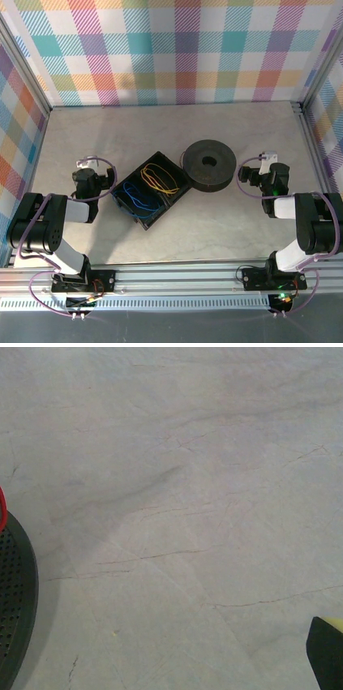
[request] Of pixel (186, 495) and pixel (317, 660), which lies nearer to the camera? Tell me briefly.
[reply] That would be pixel (317, 660).
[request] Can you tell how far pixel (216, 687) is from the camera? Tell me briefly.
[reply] 14.1 centimeters from the camera.
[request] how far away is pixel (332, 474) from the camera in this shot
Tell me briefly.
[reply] Around 21.5 centimeters.
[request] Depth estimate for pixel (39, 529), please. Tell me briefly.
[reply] Estimated at 19.7 centimeters.
